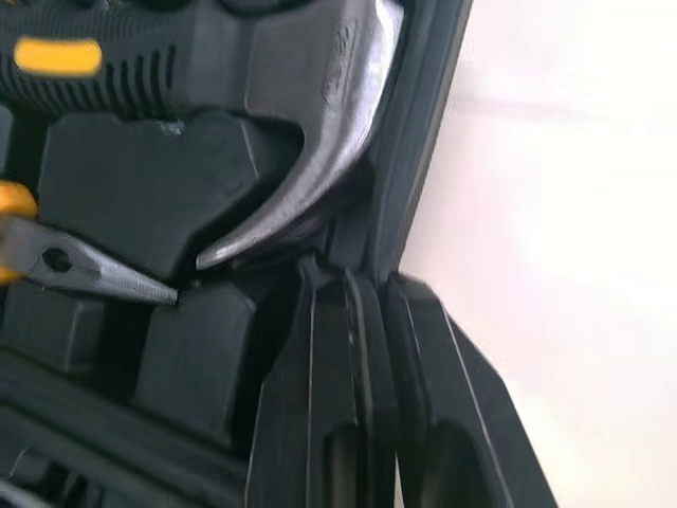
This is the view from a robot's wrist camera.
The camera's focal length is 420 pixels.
1. Is the spot at pixel 138,234 further back in the scene than the spot at pixel 483,124? Yes or no?
No
2. Could you check if the spot at pixel 77,442 is closer to the camera than 6 cm? Yes or no?
No
3. Can you tell how far the spot at pixel 128,284 is from the camera? Tell me briefly.
Depth: 10.3 cm.
4. What's the camera depth reading for the spot at pixel 46,413? Tell me briefly.
Somewhere near 10.7 cm.
